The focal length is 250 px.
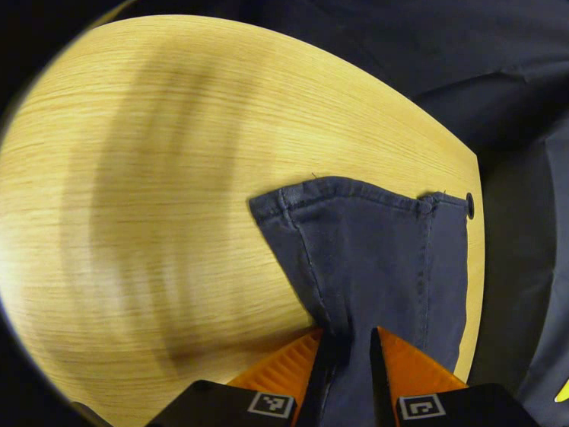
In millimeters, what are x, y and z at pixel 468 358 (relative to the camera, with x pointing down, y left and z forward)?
(390, -399, 347)

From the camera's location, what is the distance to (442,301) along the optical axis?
22.9 cm

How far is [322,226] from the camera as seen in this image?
0.141 meters

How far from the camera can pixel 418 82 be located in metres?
0.457

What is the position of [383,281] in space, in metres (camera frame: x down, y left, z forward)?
(0.059, -0.074, 0.168)

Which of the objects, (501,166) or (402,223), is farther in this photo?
(501,166)

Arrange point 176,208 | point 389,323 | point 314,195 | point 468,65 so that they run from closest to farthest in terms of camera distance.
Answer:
1. point 176,208
2. point 314,195
3. point 389,323
4. point 468,65

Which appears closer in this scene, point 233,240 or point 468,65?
point 233,240

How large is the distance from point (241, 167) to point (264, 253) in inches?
2.07

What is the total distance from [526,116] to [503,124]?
6.7 cm

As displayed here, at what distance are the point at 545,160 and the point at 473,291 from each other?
0.363m

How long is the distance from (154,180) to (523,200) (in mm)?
590

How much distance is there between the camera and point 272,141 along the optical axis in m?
0.136

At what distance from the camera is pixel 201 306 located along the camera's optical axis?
10.7 centimetres

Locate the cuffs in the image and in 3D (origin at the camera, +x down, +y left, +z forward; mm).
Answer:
(361, 199), at (-11, -52, 161)

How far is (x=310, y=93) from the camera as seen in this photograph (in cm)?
15.3

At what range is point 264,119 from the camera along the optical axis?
0.438 feet

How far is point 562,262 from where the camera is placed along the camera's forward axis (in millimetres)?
232
